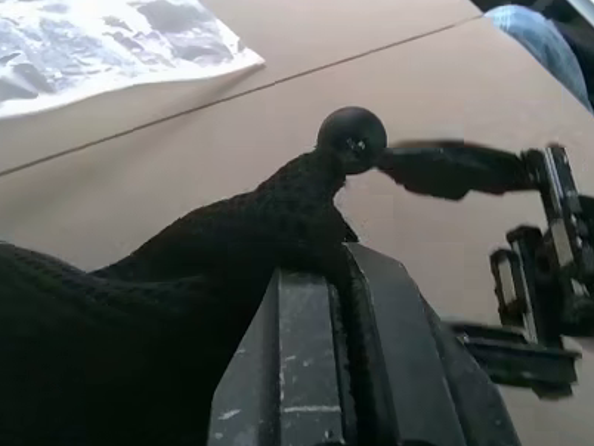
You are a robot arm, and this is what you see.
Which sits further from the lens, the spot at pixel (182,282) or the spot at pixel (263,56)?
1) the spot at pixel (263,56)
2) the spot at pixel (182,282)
1) the spot at pixel (263,56)
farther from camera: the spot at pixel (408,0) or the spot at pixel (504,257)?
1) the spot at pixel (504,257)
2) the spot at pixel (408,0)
2) the spot at pixel (408,0)
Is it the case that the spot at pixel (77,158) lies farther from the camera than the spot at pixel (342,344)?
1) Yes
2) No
1) Yes
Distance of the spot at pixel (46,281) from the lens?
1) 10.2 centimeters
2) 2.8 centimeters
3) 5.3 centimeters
1) 10.2 centimeters
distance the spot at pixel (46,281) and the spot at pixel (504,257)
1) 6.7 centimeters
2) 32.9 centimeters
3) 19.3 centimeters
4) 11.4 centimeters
3) 19.3 centimeters
